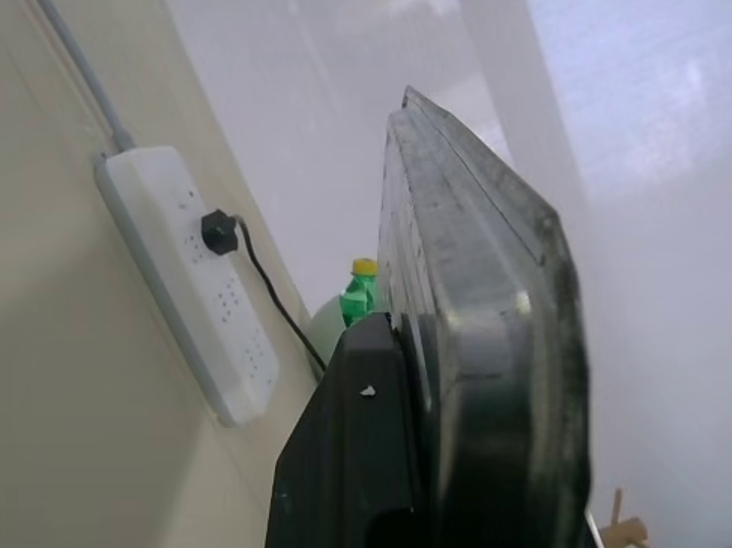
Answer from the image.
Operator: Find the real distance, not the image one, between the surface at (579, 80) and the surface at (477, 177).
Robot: 34.3 inches.
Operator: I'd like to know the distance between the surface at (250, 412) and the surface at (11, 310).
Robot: 7.3 inches.
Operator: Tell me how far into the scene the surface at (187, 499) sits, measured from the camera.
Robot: 11.5 inches.
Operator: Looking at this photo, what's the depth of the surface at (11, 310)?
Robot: 8.7 inches.
